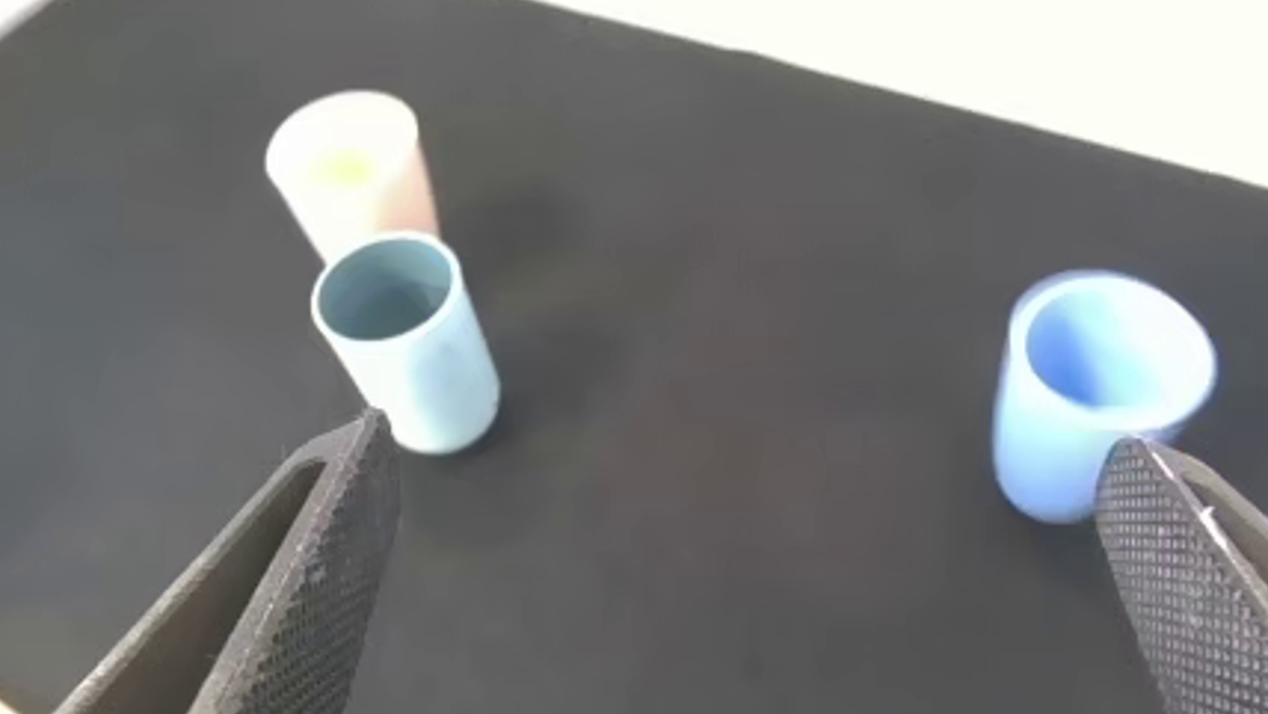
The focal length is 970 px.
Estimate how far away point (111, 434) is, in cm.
55.6
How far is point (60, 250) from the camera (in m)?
0.641
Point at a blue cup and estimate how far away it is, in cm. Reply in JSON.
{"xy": [1106, 383], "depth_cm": 45.5}
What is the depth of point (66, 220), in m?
0.654
